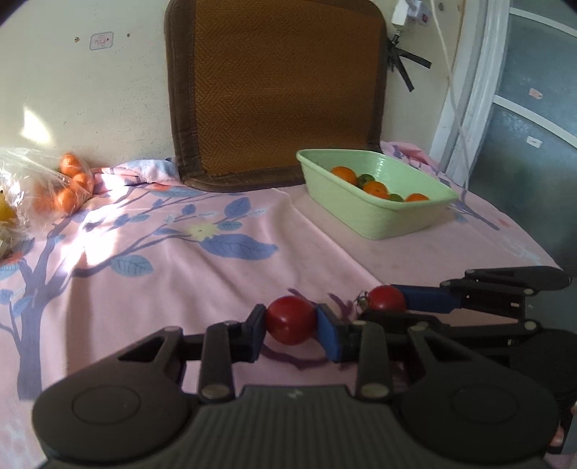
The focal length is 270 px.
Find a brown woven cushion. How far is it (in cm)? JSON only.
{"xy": [267, 80], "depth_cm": 33.5}
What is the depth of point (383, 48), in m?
0.371
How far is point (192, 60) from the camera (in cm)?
27.2
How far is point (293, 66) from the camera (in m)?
0.335
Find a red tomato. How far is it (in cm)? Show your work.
Position in the image: (291, 316)
Endpoints: (291, 295), (291, 344)
Size in the image = 344 - 295 = 49 px
True size ~ 2.6 cm
Distance = focal length * true size / size in the image = 270 * 2.6 / 49 = 14.3 cm
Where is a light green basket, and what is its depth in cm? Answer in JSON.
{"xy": [377, 219], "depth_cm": 24.5}
